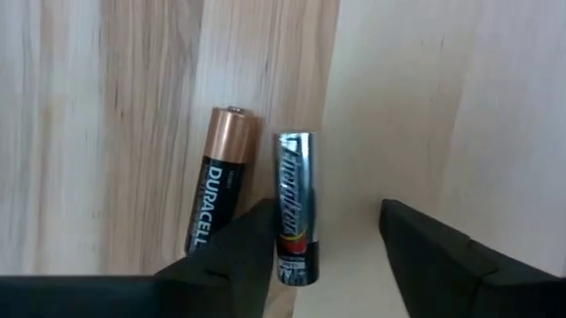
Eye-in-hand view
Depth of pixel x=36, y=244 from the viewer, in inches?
It's 4.3 inches away.
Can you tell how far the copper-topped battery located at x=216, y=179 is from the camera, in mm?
Roughly 95 millimeters from the viewpoint.
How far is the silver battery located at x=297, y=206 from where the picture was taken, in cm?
Estimated at 9.2 centimeters.
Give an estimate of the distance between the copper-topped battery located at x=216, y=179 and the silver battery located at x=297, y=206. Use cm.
Estimated: 2.5 centimeters.
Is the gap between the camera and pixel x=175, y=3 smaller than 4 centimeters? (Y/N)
N.
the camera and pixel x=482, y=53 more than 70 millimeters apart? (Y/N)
Y.
